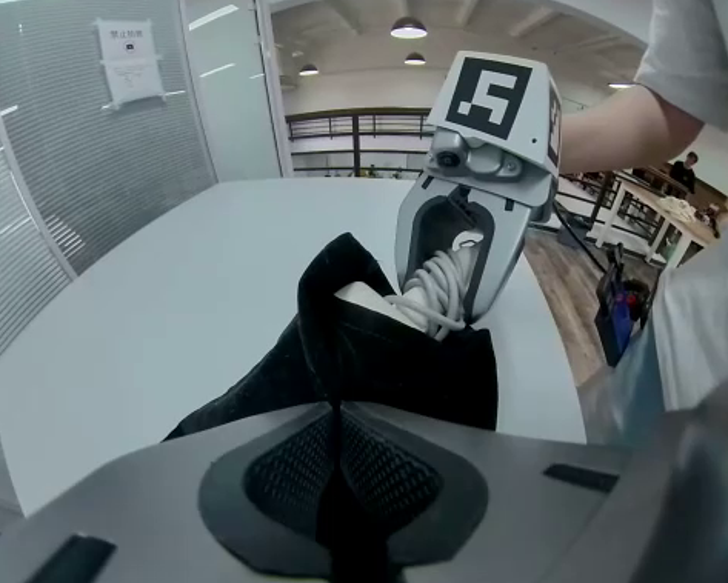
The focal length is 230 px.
Q1. Quick one: depth of the spot at pixel column 384, row 99?
(a) 201.0 centimetres
(b) 388.6 centimetres
(c) 104.0 centimetres
A1. b

Q2. Which is the far one, the spot at pixel column 397, row 99 or the spot at pixel column 136, row 182?
(a) the spot at pixel column 397, row 99
(b) the spot at pixel column 136, row 182
A2. a

Q3. Need the farther of the spot at pixel column 448, row 111 and the spot at pixel column 356, row 180 from the camera.
(a) the spot at pixel column 356, row 180
(b) the spot at pixel column 448, row 111
A3. a

Q4. Range to the spot at pixel column 504, row 365?
(a) 39.1 centimetres
(b) 22.6 centimetres
(c) 13.0 centimetres
(d) 67.7 centimetres
A4. b

Q5. What's the distance from my viewpoint to the spot at pixel column 333, row 105?
(a) 398.0 centimetres
(b) 227.2 centimetres
(c) 129.8 centimetres
A5. a

Q6. Can you measure the spot at pixel column 356, row 180 to the spot at pixel column 448, row 111?
(a) 59.2 centimetres
(b) 146.6 centimetres
(c) 93.2 centimetres
(d) 37.6 centimetres
A6. a

Q7. Calculate the distance from the spot at pixel column 333, row 105 to the spot at pixel column 136, row 182.
(a) 63.9 centimetres
(b) 469.4 centimetres
(c) 241.5 centimetres
(d) 124.2 centimetres
A7. b

